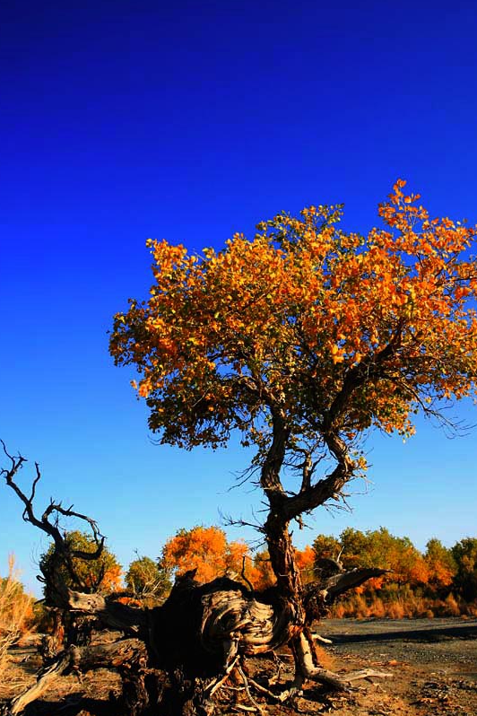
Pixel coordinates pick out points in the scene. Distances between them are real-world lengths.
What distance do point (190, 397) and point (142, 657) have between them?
5.48 m

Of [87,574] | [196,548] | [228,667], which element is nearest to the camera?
[228,667]

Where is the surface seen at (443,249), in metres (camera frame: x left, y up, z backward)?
(-4.06, 2.14, -12.14)

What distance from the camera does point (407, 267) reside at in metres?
12.1

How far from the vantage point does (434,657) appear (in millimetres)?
17134

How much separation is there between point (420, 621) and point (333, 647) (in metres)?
10.6

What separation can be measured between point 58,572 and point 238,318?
646 centimetres

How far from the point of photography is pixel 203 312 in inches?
491

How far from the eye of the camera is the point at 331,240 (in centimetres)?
1340

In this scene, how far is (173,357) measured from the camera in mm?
12867

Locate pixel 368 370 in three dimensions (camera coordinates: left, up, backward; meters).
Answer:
(-2.58, -0.24, -12.09)

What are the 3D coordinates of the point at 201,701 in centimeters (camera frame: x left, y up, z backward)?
(68, -630, -1122)

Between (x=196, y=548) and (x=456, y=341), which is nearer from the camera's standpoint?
(x=456, y=341)

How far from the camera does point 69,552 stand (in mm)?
13147

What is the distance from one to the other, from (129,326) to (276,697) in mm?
8275

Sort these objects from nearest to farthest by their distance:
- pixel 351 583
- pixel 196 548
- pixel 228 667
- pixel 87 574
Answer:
pixel 228 667
pixel 351 583
pixel 87 574
pixel 196 548

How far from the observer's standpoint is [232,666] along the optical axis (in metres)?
11.7

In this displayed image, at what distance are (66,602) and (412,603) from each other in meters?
29.0

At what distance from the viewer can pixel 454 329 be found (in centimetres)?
1205

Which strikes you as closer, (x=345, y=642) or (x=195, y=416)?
(x=195, y=416)

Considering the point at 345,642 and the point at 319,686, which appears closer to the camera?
the point at 319,686

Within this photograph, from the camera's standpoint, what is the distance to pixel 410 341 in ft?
39.7

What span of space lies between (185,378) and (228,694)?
6.39 m
